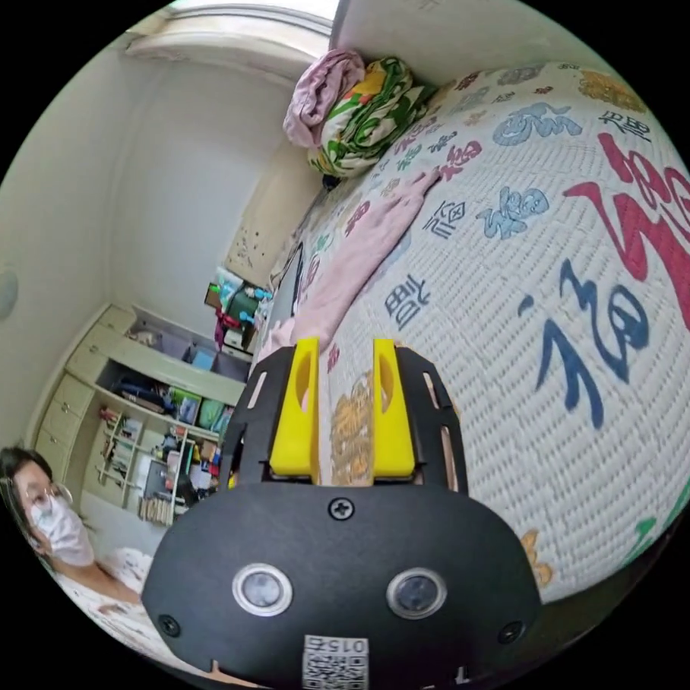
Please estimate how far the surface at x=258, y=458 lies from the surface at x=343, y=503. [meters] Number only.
0.031
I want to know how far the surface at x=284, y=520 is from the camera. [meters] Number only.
0.041
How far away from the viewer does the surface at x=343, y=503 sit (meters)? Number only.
0.046
